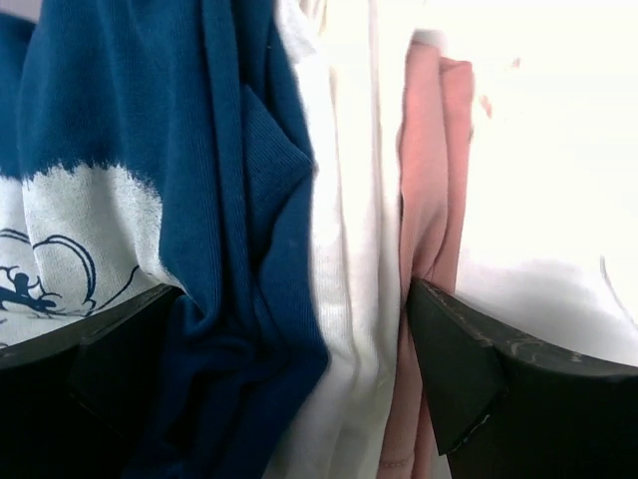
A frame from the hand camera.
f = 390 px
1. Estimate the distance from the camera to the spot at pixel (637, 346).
about 11.5 centimeters
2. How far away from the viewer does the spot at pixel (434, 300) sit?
about 11.9 centimeters
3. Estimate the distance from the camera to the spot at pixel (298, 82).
about 11.8 centimeters
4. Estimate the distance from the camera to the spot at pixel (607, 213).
about 12.2 centimeters
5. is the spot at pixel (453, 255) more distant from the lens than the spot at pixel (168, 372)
yes
